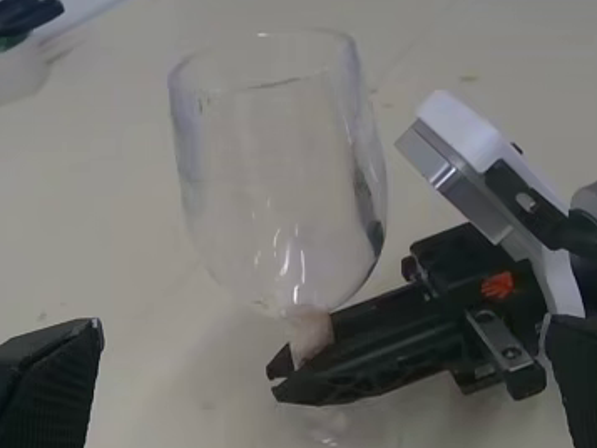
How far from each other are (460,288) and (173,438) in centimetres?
14.9

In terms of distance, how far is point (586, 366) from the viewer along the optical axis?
0.298 feet

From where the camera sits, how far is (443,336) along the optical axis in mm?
240

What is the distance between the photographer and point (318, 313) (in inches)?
8.72

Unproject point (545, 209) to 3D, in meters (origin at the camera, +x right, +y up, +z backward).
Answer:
(0.074, 0.004, -0.202)

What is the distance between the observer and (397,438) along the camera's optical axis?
11.04 inches

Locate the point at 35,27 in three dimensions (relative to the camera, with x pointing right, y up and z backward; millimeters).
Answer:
(-241, 180, -608)

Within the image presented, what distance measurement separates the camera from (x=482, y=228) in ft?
0.704

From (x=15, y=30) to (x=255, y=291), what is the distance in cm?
49.8

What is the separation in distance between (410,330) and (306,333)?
0.038 m

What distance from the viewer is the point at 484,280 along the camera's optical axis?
231 millimetres

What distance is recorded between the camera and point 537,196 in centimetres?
20.1

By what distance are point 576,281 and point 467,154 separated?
0.242ft

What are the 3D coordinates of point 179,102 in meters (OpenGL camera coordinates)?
(-0.034, 0.035, -0.192)

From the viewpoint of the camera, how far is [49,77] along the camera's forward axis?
0.624m

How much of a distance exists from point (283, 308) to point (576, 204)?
0.127 m

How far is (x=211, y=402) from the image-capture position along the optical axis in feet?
1.005
